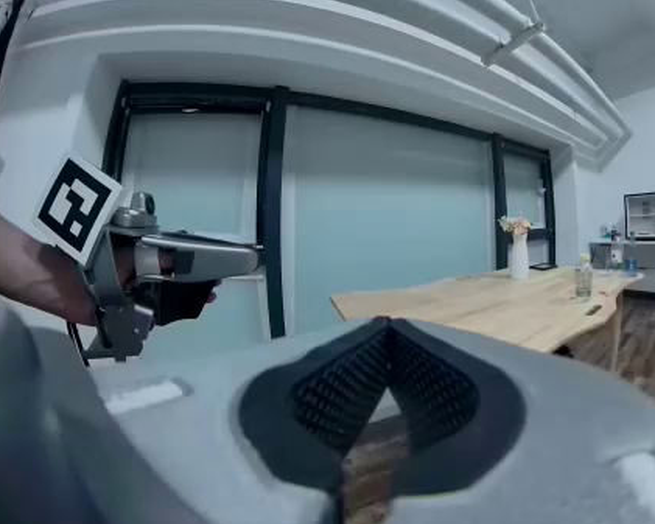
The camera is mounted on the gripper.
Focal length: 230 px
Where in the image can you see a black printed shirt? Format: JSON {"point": null}
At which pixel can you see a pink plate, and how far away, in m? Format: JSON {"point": null, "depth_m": null}
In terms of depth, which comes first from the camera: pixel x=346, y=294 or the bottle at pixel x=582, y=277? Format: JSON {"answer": "bottle at pixel x=582, y=277"}
